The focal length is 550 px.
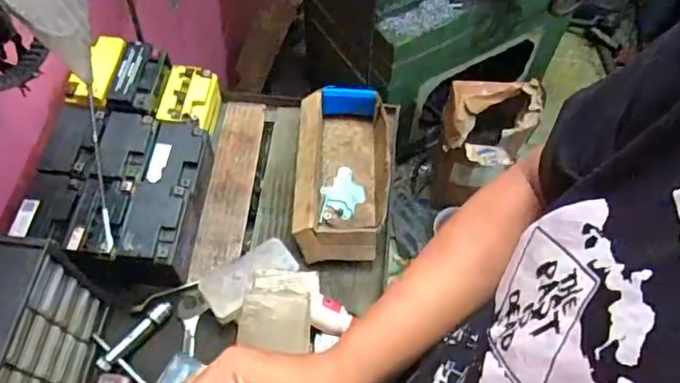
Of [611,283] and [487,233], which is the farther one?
[487,233]

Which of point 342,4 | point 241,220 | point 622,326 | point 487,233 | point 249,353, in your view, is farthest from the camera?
point 342,4

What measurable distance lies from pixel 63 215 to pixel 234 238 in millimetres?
228

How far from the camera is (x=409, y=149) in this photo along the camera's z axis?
5.533ft

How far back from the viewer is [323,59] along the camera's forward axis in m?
1.758

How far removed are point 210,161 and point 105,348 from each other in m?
0.287

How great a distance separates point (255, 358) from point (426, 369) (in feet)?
0.402

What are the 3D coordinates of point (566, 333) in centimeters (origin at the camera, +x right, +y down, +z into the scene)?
(10.6, 6.6, 25.9)

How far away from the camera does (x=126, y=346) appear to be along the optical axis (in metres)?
0.710

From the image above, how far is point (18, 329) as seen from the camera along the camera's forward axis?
1.845ft

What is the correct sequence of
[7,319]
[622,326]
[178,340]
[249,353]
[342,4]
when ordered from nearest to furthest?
[622,326], [249,353], [7,319], [178,340], [342,4]

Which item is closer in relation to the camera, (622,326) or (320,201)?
(622,326)

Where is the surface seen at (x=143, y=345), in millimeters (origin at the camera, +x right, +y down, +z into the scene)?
(-252, 196, 718)

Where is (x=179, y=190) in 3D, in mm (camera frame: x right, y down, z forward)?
(-218, -2, 747)

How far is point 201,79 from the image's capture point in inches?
33.60

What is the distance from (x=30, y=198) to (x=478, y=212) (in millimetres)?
573

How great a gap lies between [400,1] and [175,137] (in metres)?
0.733

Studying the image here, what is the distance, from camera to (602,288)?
250 mm

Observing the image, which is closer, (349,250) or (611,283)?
(611,283)

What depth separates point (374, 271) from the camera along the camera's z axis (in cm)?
80.0

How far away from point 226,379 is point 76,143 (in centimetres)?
50.3

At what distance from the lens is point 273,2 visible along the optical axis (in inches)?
59.59

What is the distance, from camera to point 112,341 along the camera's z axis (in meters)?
0.717
